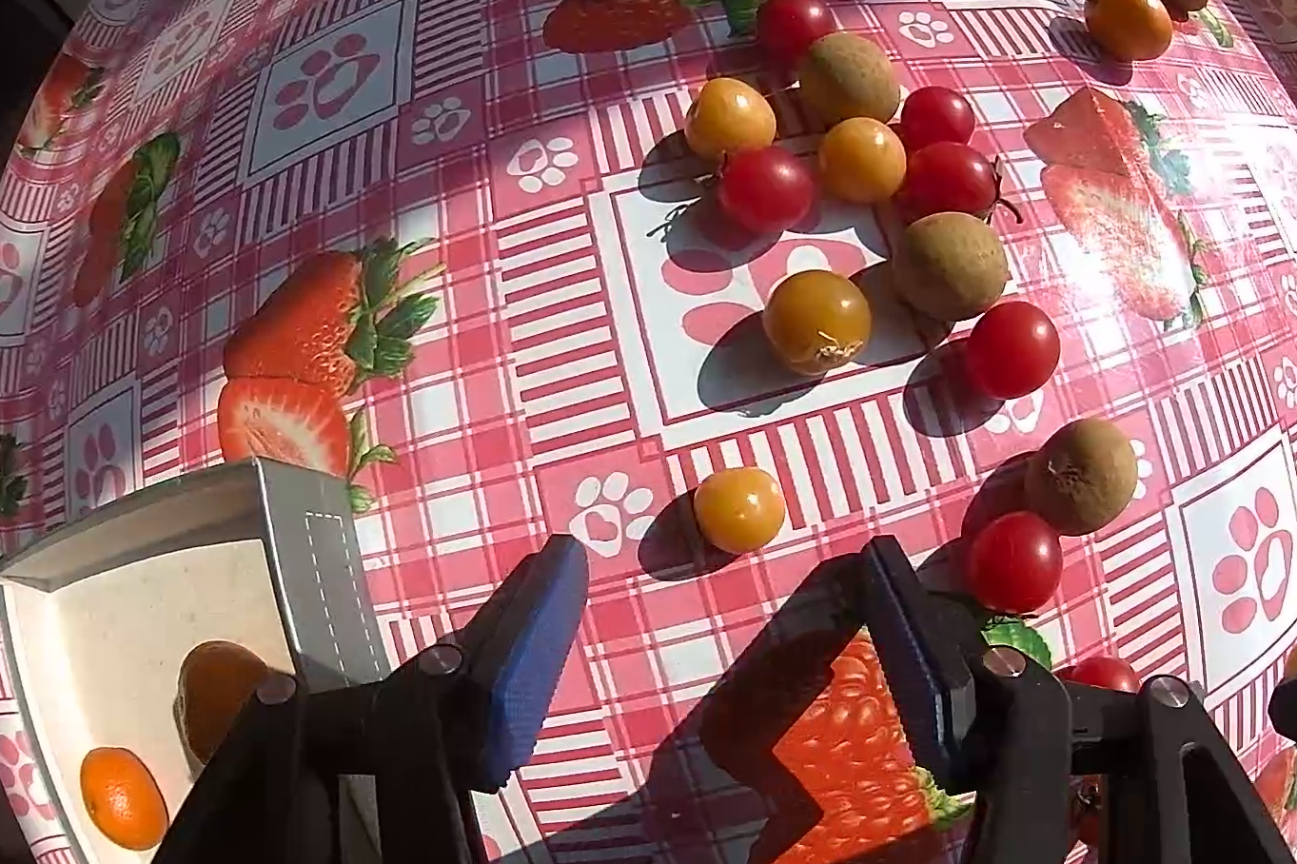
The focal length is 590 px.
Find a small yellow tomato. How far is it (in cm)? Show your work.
Location: (741, 507)
Opposite edges: (697, 520), (783, 498)
Size in pixels = √((783 − 697)² + (520 − 498)²) = 89 px
Real size ≈ 1.8 cm
Depth = focal length × real size / size in pixels = 590 × 1.8 / 89 = 11.9 cm
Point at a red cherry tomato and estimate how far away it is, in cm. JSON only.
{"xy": [1011, 352], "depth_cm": 11.9}
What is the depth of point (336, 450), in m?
0.131
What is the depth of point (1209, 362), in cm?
13.7
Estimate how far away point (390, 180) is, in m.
0.147
